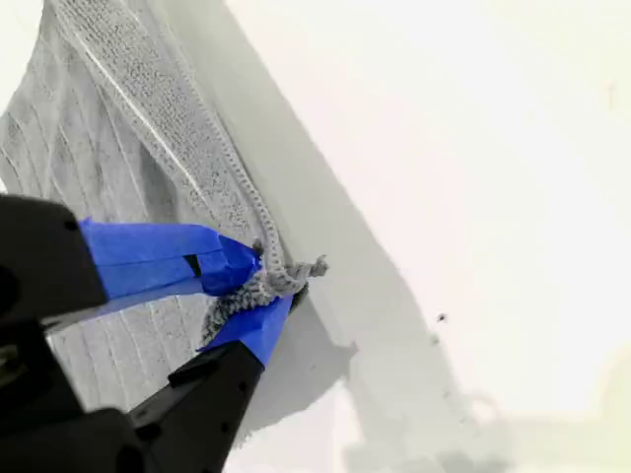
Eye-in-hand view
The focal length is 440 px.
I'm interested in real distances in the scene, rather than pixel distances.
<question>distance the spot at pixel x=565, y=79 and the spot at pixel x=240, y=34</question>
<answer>~132 millimetres.</answer>
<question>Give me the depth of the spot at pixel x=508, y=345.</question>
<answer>~147 millimetres.</answer>
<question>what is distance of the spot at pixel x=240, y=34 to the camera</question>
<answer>~197 millimetres.</answer>
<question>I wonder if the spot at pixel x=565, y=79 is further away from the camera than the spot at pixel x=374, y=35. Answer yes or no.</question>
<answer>No.</answer>
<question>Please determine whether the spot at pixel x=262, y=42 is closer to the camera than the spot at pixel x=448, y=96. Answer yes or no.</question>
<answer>No.</answer>
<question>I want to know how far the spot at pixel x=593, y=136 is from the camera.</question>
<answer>~130 millimetres.</answer>
